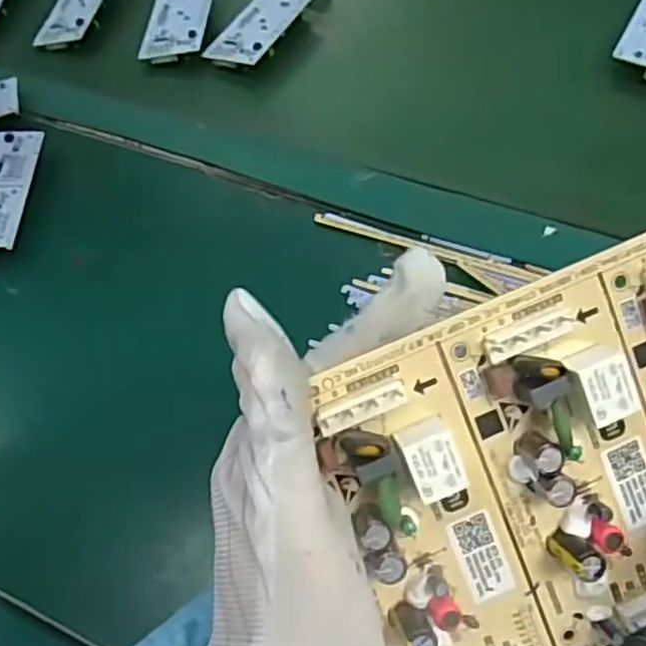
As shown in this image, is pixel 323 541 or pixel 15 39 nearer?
pixel 323 541

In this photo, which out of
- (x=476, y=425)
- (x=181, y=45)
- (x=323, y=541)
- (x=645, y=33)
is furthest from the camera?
(x=181, y=45)

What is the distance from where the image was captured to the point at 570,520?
21.7 centimetres

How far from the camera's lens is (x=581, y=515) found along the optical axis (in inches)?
8.51

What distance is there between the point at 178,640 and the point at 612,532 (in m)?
0.146

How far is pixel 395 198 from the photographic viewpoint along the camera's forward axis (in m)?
0.463

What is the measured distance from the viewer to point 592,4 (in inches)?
21.06

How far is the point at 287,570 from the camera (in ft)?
0.593

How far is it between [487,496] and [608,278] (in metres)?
0.079

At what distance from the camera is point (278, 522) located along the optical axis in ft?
0.601

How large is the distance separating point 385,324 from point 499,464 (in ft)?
0.194

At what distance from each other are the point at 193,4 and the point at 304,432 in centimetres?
51.5

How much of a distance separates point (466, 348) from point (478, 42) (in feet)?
1.369

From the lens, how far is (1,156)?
1.653ft

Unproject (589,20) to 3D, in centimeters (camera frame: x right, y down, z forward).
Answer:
(21.3, -24.1, 52.5)

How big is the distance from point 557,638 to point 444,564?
4.8 centimetres

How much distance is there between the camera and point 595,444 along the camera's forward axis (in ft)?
0.714

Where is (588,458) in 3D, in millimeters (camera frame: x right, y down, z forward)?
(86, 44, 218)

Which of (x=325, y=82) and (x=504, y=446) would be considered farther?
(x=325, y=82)

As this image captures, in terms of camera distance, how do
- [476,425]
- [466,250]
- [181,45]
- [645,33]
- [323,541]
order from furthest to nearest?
[181,45] > [645,33] > [466,250] > [476,425] > [323,541]

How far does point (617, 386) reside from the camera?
19.9cm

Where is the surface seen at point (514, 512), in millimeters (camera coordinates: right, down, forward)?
(62, 61, 217)

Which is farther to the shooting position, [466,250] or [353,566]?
[466,250]
